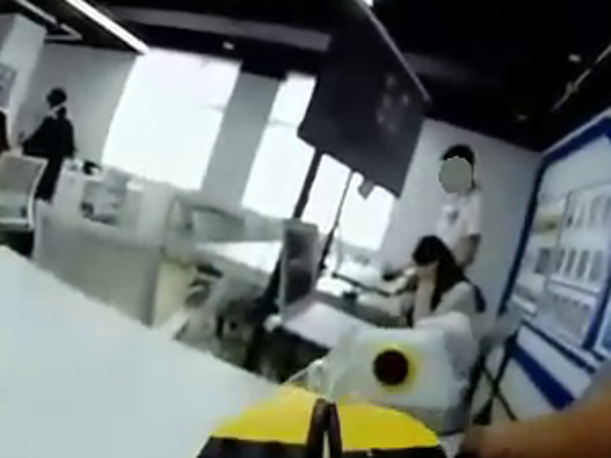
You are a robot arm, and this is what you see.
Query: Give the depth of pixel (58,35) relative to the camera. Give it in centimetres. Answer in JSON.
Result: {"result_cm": 547.4}
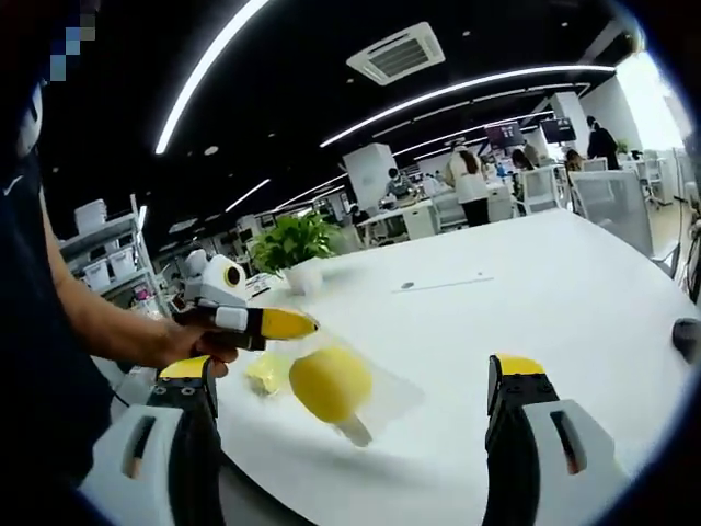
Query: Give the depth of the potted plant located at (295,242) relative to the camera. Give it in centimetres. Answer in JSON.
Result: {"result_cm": 85.2}
